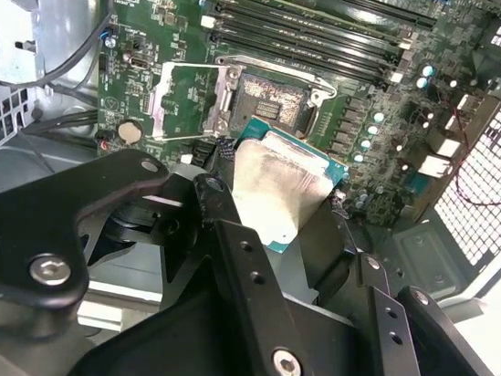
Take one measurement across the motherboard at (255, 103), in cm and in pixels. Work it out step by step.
True size: about 31.0 cm
Opposite edges: (100, 98), (474, 111)
Size in pixels = sqrt((474 - 100)^2 + (111 - 98)^2) = 374 px
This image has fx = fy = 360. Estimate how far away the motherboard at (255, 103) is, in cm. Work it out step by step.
Depth = focal length * true size / size in pixels = 360 * 31.0 / 374 = 29.8 cm
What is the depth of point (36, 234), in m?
0.066
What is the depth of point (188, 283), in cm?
9.6
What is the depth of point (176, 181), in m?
0.114
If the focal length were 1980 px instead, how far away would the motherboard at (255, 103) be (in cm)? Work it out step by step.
Depth = focal length * true size / size in pixels = 1980 * 31.0 / 374 = 164.1 cm
